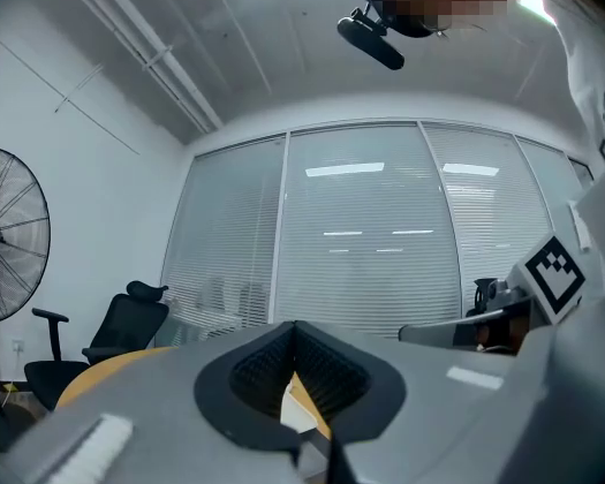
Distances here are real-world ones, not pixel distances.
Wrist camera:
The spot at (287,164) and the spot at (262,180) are 0.24 metres apart.
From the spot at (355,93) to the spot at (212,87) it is 1.82 metres.
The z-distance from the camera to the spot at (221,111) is 1.76 metres.
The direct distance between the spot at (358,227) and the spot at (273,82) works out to 2.17 metres.
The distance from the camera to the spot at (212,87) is 1.65 metres.
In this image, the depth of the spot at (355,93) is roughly 1.37 metres.
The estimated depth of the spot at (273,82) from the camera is 1.71 metres.
